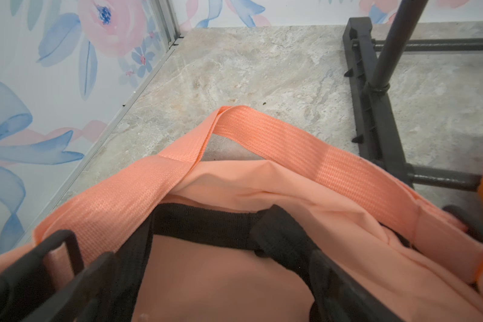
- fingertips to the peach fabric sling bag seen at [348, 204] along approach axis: 3 cm
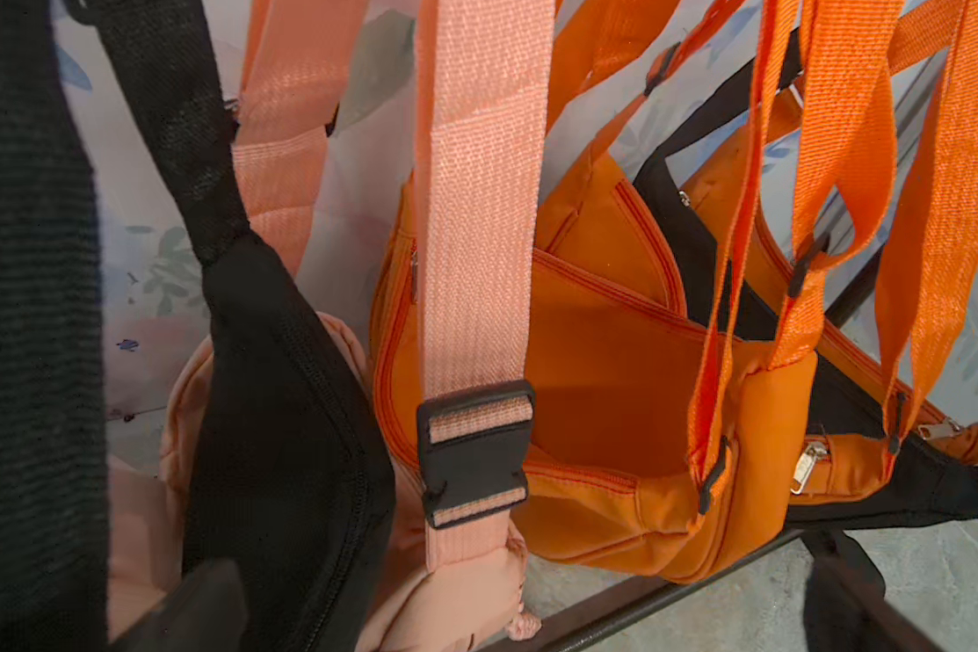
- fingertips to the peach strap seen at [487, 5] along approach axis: 7 cm
